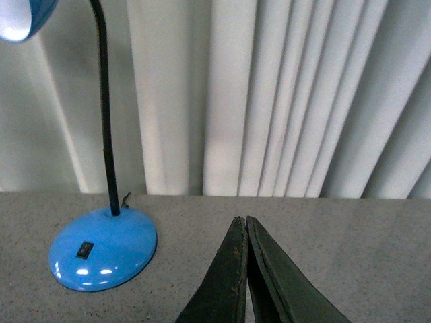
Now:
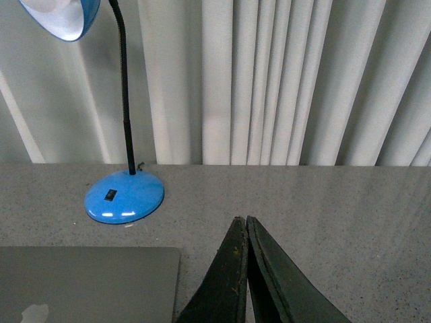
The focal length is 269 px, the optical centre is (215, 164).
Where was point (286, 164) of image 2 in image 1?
[305, 196]
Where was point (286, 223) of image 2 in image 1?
[318, 286]
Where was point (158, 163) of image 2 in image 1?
[148, 192]
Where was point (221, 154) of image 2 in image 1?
[227, 184]
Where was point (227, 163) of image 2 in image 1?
[234, 194]
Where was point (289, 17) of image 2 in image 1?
[330, 17]
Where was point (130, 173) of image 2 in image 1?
[113, 214]
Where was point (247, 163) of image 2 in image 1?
[258, 195]
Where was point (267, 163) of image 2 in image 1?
[282, 195]
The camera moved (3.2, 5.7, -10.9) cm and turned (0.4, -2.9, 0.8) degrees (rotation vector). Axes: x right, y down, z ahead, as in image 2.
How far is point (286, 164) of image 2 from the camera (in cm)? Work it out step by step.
Match in image 1: (305, 196)
Lens distortion: small
With the camera's turn undone = (305, 196) rotated by (-0.4, 2.9, -0.8) degrees = (321, 197)
Shift in x = 321 − 286 = 35 px
Pixels from centre = 321 − 215 = 106 px
Depth = (focal length × move right − pixels from centre × move ahead) / shift = (269 × 3.2 − 106 × (-10.9)) / 35 = (860.8 − (-1155.4)) / 35 = 2016.2 / 35 = 57.6 cm
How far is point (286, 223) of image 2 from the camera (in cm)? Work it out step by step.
Match in image 1: (318, 286)
Lens distortion: small
With the camera's turn undone = (318, 286) rotated by (-0.4, 2.9, -0.8) degrees = (336, 289)
Shift in y = 289 − 223 = 66 px
Pixels from centre = 289 − 164 = 125 px
Depth = (focal length × move down − pixels from centre × move ahead) / shift = (269 × 5.7 − 125 × (-10.9)) / 66 = (1533.3 − (-1362.5)) / 66 = 2895.8 / 66 = 43.9 cm
